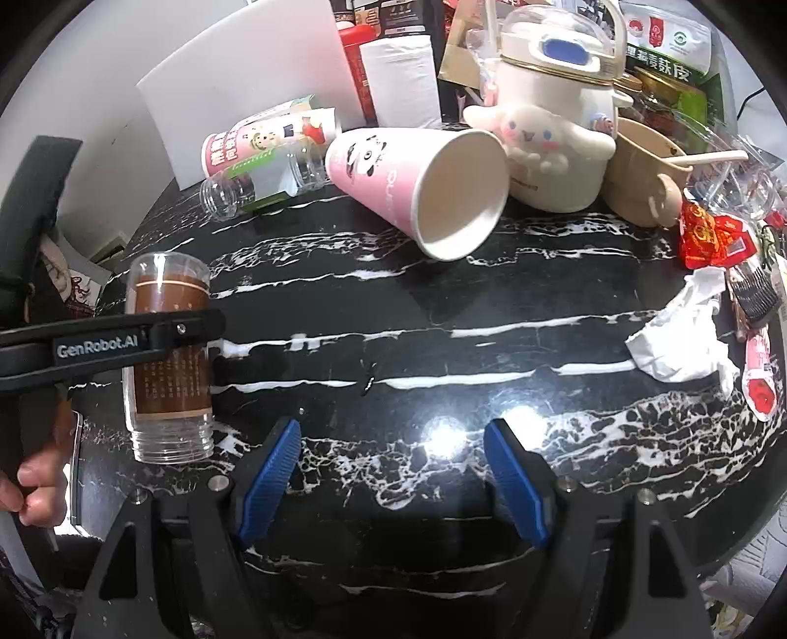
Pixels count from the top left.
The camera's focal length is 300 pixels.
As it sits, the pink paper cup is 3.4 inches tall.
